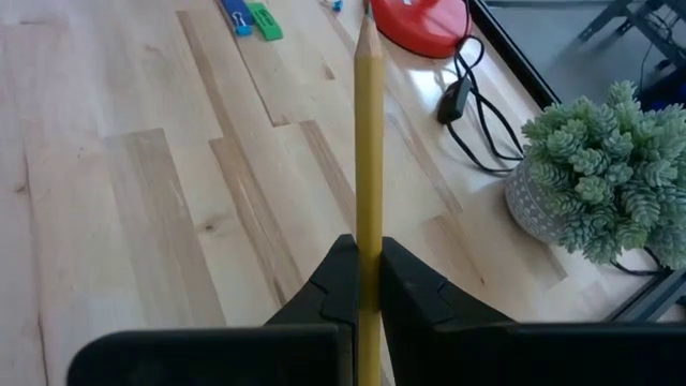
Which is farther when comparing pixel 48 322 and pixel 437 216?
pixel 437 216

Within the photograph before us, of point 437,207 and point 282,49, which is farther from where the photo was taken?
point 282,49

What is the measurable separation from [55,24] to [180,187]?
0.18 meters

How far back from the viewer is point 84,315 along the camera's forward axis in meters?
0.21

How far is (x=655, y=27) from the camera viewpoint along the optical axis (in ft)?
8.34

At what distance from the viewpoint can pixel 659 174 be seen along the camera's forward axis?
0.795 ft

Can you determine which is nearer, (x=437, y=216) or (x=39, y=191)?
(x=39, y=191)

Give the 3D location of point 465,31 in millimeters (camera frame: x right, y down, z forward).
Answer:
(157, -199, 436)

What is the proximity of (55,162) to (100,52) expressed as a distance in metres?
0.11

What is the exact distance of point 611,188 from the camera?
0.844 ft

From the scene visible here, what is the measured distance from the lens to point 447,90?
403 mm

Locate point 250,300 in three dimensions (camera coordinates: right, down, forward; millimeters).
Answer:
(-62, 76, 240)

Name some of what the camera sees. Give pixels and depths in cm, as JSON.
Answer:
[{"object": "yellow pencil", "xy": [367, 140], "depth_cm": 8.9}]

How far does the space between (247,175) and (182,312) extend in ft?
0.37

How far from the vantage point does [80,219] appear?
0.755 feet

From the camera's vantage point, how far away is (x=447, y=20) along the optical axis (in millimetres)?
440

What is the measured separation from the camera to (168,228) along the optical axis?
0.24 m

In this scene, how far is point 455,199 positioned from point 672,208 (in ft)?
0.51
